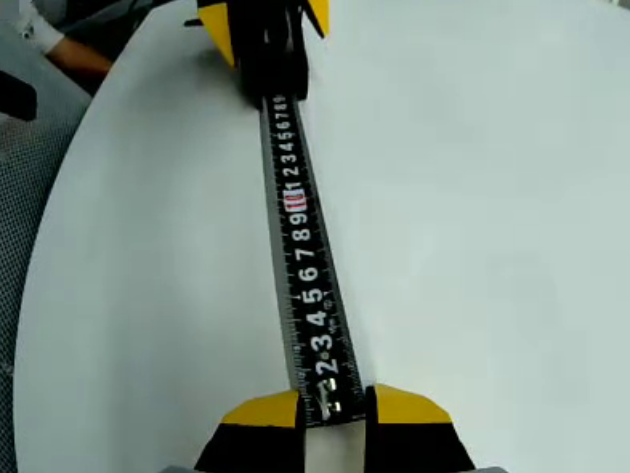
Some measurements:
depth from camera for the tape measure
Round it. Say it as you would aloud. thirteen centimetres
